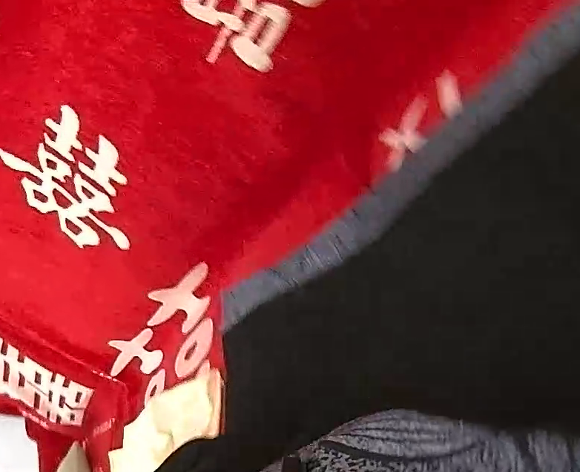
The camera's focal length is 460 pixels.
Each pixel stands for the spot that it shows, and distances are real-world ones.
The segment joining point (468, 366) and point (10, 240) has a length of sixty-six centimetres.
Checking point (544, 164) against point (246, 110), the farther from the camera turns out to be point (246, 110).
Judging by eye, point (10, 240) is sixty-two centimetres from the camera.
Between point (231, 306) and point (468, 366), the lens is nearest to point (468, 366).
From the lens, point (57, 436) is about one hundred thirty-eight centimetres away.
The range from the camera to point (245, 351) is forty-five centimetres.
